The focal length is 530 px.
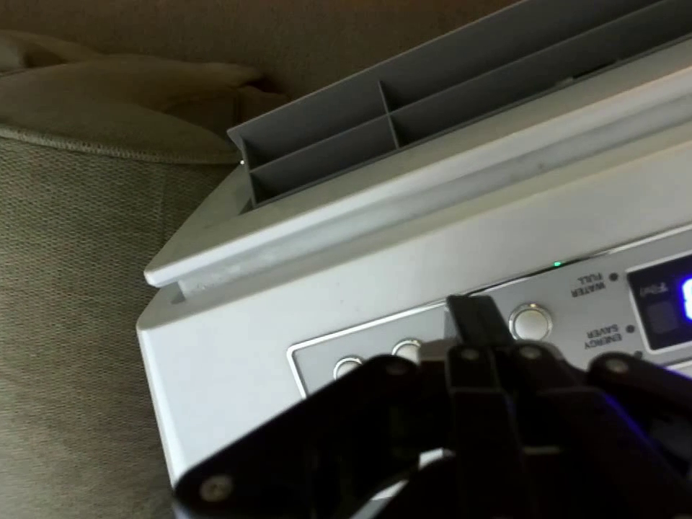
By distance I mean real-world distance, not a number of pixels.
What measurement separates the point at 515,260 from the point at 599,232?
31 millimetres

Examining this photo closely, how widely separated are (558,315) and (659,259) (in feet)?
0.13

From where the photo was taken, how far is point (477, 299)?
0.16 meters

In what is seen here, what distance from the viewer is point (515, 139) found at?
19.3cm

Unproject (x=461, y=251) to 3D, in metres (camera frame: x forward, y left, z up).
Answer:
(0.201, -0.045, 0.003)

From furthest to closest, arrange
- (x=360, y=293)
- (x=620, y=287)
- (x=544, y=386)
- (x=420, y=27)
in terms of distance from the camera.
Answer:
(x=420, y=27) > (x=360, y=293) > (x=620, y=287) > (x=544, y=386)

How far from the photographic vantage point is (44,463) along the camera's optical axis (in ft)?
1.49

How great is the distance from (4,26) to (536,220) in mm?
1246

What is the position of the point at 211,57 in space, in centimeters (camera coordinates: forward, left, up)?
(104.1, 25.8, 39.1)

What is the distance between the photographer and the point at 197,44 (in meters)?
1.04

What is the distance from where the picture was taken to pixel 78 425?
1.435 ft

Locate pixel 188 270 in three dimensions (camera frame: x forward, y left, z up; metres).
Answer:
(0.242, 0.070, -0.005)

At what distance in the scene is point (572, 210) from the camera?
7.37 inches

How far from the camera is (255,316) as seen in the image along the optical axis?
229mm

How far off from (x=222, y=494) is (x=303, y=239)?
14.9 centimetres

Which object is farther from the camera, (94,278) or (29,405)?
(29,405)

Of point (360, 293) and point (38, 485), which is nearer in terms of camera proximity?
point (360, 293)

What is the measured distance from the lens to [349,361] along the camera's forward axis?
0.720ft

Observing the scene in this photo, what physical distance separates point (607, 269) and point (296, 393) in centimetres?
13.5

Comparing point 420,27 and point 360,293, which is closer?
point 360,293

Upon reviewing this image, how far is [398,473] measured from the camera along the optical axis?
4.70 inches

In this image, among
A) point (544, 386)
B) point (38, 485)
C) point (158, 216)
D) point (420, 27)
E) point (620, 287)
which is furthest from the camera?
point (420, 27)

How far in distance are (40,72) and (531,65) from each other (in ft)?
1.63
